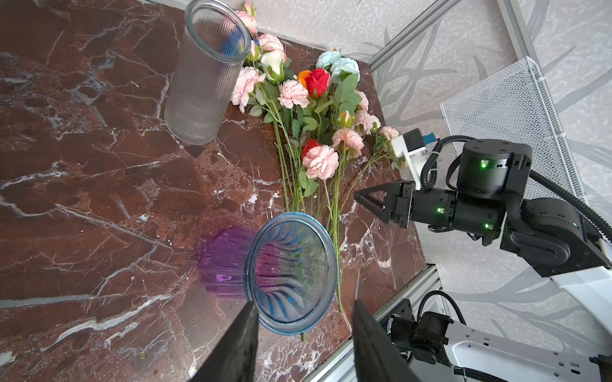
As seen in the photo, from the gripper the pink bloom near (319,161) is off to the right.
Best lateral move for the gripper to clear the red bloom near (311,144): left.
